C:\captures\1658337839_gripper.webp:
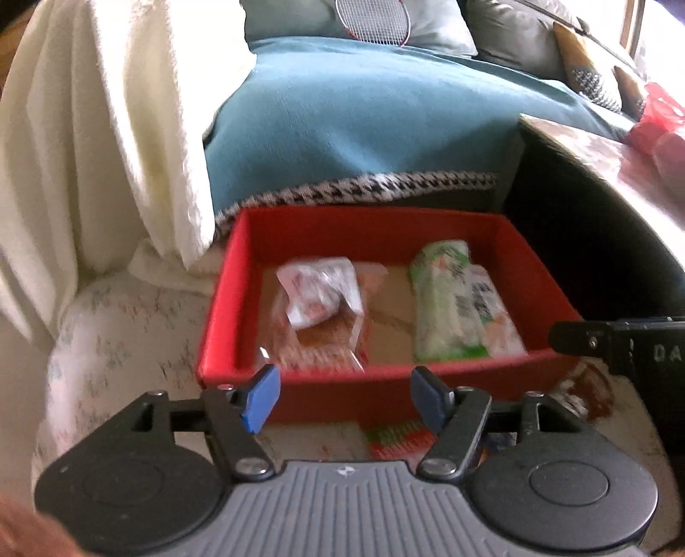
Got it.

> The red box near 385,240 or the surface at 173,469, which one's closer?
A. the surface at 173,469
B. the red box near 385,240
A. the surface at 173,469
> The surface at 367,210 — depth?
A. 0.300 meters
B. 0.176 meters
A. 0.300 meters
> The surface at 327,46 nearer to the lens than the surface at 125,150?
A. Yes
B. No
B. No
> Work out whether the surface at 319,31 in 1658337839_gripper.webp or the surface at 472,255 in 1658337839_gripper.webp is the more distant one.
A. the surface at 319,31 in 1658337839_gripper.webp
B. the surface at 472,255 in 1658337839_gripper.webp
A. the surface at 319,31 in 1658337839_gripper.webp
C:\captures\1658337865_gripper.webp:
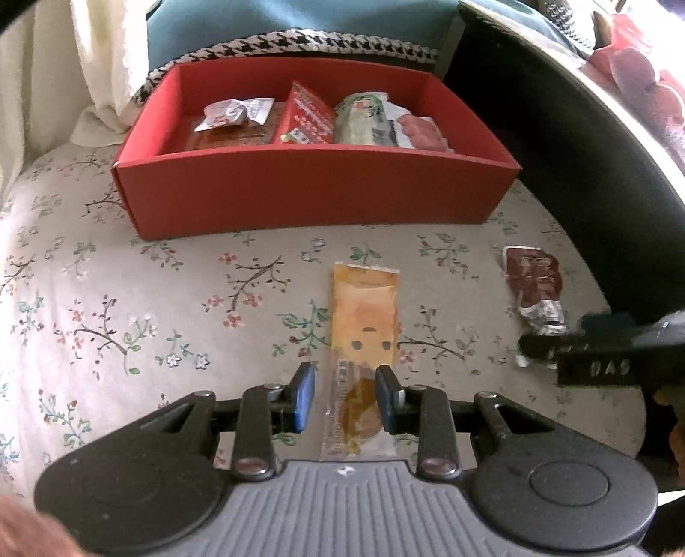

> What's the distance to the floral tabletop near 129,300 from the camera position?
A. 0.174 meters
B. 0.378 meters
A. 0.174 meters
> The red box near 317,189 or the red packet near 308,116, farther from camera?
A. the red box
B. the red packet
B. the red packet
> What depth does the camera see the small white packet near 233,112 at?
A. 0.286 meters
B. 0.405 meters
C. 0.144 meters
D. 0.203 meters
D. 0.203 meters
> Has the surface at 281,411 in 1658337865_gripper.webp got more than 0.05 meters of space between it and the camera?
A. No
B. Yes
B. Yes
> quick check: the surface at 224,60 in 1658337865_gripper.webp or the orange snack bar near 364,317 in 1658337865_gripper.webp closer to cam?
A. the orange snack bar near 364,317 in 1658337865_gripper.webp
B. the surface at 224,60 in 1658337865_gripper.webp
A. the orange snack bar near 364,317 in 1658337865_gripper.webp
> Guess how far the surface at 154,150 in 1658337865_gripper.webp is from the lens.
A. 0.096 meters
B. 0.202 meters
B. 0.202 meters
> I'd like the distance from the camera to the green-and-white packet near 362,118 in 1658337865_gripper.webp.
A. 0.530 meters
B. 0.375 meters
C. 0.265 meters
C. 0.265 meters
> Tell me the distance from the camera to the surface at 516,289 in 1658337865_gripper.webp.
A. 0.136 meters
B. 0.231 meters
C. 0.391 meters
B. 0.231 meters
